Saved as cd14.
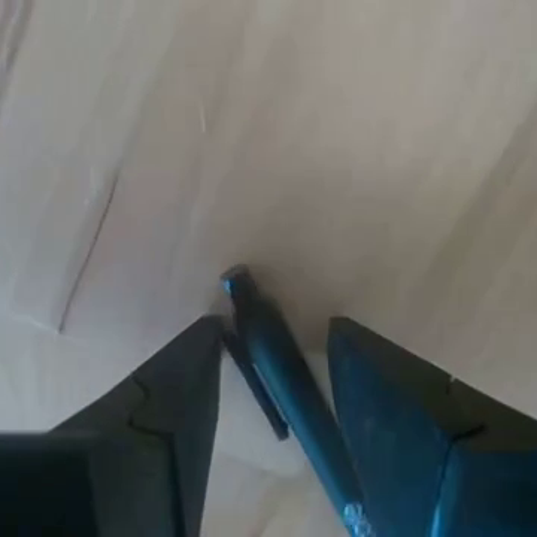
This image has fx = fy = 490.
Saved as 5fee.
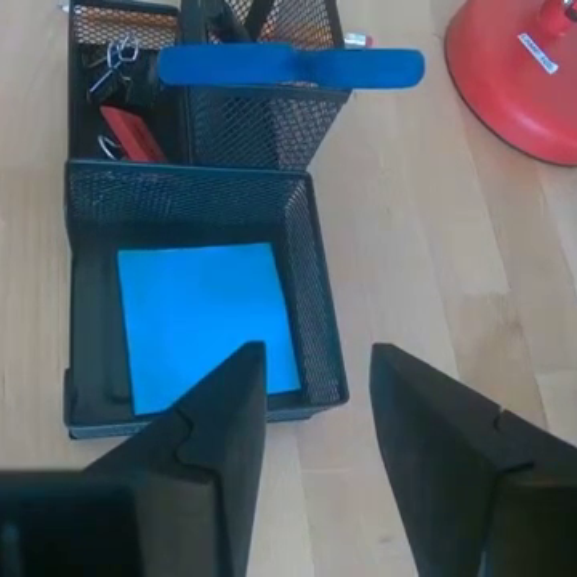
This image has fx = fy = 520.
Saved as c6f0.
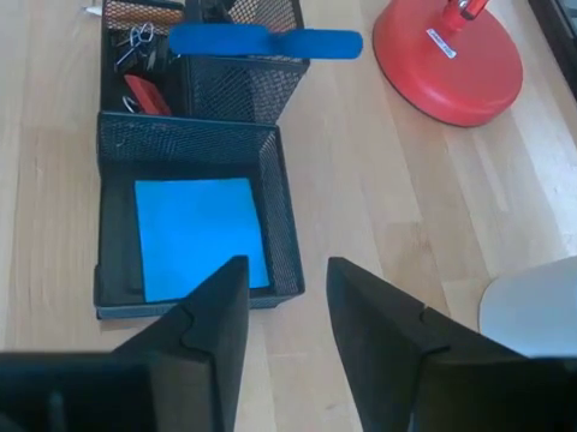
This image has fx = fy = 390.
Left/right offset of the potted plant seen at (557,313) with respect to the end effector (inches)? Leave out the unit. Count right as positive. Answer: 6.8
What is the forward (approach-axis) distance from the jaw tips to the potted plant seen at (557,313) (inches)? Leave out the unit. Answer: 4.1
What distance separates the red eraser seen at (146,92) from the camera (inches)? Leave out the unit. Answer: 10.1
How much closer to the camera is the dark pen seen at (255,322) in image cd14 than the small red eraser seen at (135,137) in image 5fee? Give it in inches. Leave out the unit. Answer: 6.0
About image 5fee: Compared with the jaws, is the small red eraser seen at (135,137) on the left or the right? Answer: left
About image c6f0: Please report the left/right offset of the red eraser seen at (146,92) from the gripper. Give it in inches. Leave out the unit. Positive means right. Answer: -3.2
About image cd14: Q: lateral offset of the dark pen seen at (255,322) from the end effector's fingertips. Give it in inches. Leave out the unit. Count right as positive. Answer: -0.2
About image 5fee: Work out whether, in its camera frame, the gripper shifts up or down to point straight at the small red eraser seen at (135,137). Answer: up
